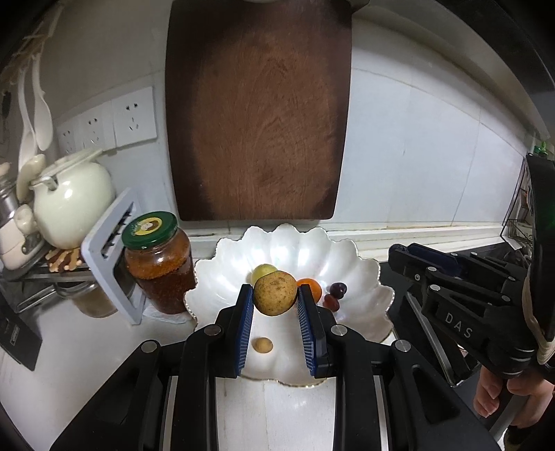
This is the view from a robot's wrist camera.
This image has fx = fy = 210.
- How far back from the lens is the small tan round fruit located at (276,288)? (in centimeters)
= 11.0
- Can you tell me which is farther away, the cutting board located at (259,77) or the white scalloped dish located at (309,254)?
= white scalloped dish
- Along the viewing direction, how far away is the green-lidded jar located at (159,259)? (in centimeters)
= 24.0
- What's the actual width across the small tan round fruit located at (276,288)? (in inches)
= 0.9
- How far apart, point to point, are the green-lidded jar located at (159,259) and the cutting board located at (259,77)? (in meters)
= 0.274
